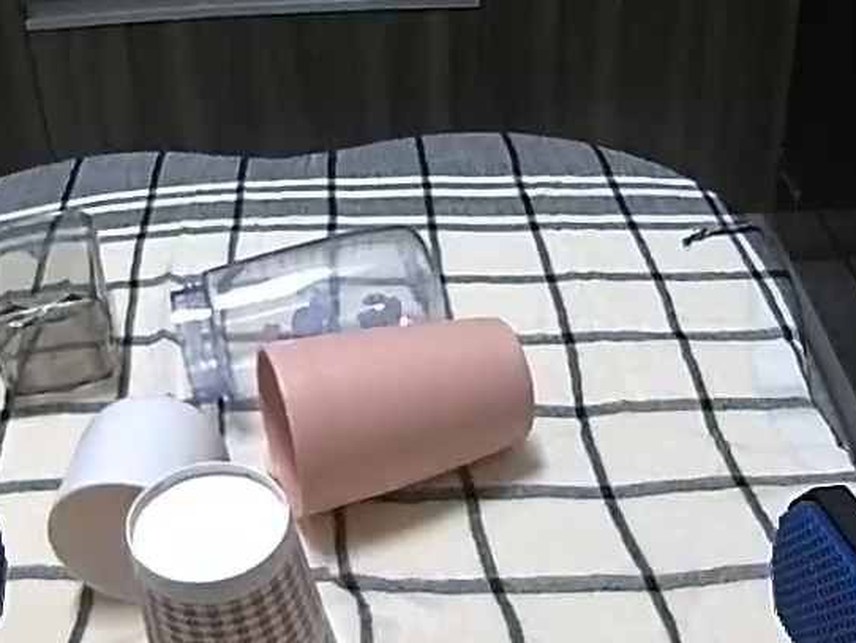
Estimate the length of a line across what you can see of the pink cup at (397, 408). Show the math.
Real size ≈ 6.5 cm
Edges: (385, 327), (410, 484)
Size in the image = √((410 − 385)² + (484 − 327)²) = 159 px
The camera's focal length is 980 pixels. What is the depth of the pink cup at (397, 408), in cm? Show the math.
Depth = focal length × real size ÷ size in the image = 980 × 6.5 ÷ 159 = 40.1 cm
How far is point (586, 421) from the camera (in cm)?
44.0
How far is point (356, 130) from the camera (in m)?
1.25
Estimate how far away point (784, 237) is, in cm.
121.0
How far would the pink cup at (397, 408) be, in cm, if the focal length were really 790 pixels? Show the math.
Depth = focal length × real size ÷ size in the image = 790 × 6.5 ÷ 159 = 32.3 cm
